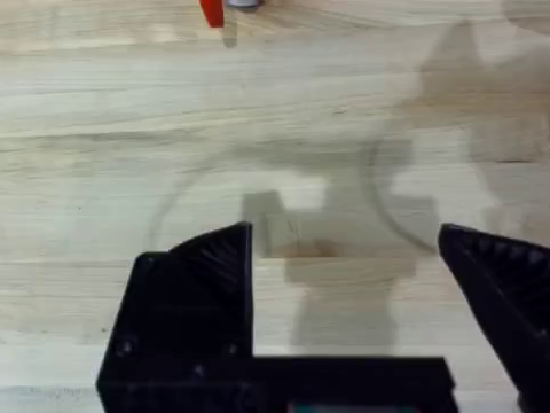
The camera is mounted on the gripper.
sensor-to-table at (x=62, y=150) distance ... 17.5 in
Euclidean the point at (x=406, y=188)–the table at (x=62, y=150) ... 14.4 in
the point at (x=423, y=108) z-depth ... 16.9 in
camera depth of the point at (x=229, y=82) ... 17.2 in
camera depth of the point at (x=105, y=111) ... 17.4 in
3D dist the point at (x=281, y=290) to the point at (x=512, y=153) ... 10.5 in
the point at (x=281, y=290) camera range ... 17.1 in
